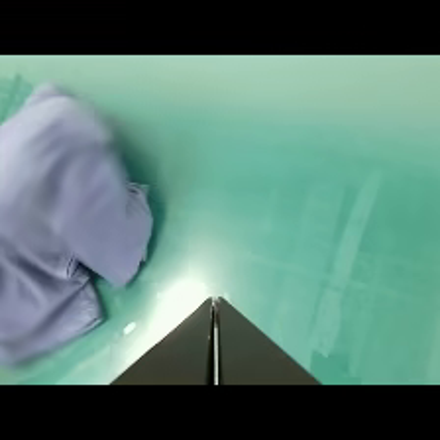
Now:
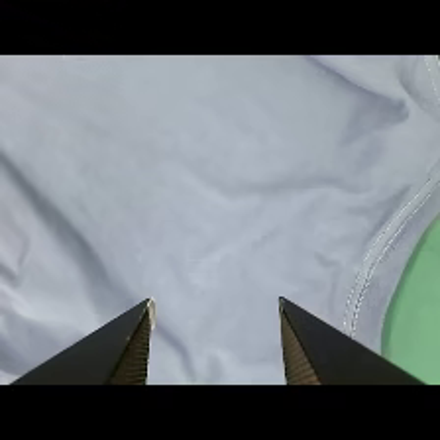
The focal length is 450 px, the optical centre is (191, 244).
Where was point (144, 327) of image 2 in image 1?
on the gripper
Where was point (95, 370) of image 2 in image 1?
on the gripper
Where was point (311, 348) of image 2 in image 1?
on the gripper
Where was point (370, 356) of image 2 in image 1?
on the gripper
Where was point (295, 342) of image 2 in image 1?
on the gripper
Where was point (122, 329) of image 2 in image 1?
on the gripper
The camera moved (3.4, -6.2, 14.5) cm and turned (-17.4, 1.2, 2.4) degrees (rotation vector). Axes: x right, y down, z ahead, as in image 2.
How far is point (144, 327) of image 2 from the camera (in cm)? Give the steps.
Match in image 1: it moves with the camera, so can't triangulate
Depth ≈ 15.1 cm
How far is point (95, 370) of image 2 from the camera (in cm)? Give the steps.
Match in image 1: it moves with the camera, so can't triangulate
Depth ≈ 11.2 cm
